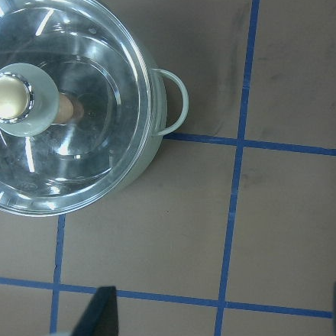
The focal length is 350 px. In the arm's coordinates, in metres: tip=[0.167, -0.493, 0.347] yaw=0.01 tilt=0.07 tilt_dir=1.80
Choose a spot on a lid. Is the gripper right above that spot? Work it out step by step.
Lid: pixel (96, 84)
Where the gripper would land: (209, 196)
Offset right in the picture: about -0.144 m
Offset up in the picture: about 0.153 m
Picture right, in the arm's axes = (cos(yaw), sin(yaw)) = (cos(0.01), sin(0.01)) = (1.000, 0.010)
Picture up, in the arm's axes = (-sin(yaw), cos(yaw)) = (-0.010, 1.000)
Move = offset right * picture right + offset up * picture up = -0.144 * (1.000, 0.010) + 0.153 * (-0.010, 1.000) = (-0.146, 0.152) m
Goal = tip + move = (0.167, -0.493) + (-0.146, 0.152) = (0.021, -0.341) m
Distance to move = sqrt((-0.146)^2 + 0.152^2) = 0.211 m
Lined up (within 0.02 m)? 0.211 >= 0.02, so no
